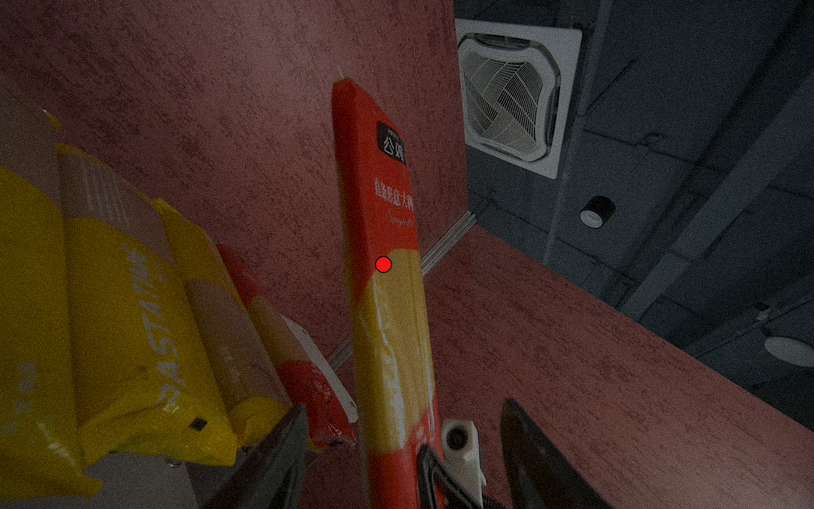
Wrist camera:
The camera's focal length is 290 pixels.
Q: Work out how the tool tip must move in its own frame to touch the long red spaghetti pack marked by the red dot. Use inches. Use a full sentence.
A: My fingers reach the long red spaghetti pack marked by the red dot once I move 0.4 inches to the left, 0.2 inches up and 3.6 inches forward.
